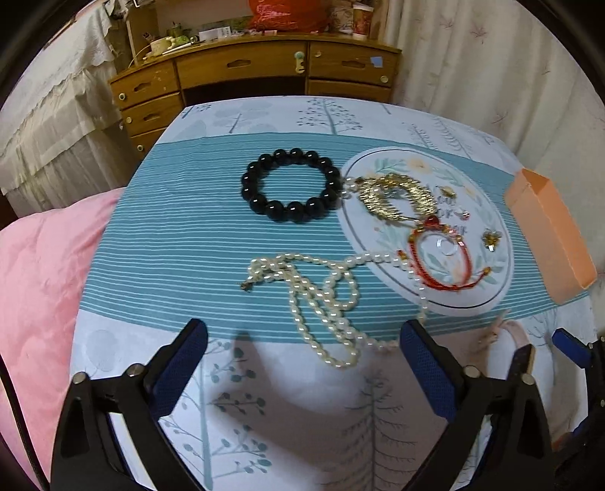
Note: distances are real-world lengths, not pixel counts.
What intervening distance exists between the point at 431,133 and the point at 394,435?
37.1 centimetres

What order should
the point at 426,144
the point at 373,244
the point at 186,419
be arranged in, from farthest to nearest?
the point at 426,144, the point at 373,244, the point at 186,419

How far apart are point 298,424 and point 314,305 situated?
75 mm

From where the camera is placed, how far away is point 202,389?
11.5 centimetres

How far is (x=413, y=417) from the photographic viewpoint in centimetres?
10.6

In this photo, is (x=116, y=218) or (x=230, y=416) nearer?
(x=230, y=416)

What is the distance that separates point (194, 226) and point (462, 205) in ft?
0.855

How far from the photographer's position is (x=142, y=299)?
0.465 ft

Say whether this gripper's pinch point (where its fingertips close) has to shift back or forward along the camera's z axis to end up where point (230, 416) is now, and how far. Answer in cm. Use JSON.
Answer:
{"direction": "back", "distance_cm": 2.3}

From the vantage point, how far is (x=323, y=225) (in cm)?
17.8

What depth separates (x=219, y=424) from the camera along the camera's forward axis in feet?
0.343

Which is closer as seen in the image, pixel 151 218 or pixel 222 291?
pixel 222 291

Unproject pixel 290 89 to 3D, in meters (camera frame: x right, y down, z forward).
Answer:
(-0.040, -0.639, 0.724)

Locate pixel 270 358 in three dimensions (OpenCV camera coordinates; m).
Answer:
(-0.018, 0.061, 0.127)

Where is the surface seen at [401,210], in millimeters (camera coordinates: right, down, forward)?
(88, -40, 189)

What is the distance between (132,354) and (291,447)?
0.122 metres

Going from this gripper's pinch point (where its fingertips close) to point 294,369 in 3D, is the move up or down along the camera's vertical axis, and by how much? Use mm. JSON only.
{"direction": "down", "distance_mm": 32}

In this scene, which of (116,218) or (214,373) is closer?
(214,373)

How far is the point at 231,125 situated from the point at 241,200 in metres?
0.148

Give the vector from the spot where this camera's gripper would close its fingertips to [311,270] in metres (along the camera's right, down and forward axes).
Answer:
(0.007, -0.025, 0.028)

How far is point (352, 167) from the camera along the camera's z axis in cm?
21.7

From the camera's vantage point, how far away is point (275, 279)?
0.500 feet

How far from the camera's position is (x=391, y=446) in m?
0.097

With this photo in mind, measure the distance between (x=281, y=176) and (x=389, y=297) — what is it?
14.1 cm

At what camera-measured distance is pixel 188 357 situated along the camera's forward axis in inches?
3.45

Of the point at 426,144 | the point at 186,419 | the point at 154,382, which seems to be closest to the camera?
the point at 154,382

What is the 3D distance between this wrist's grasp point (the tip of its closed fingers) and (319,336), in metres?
0.019
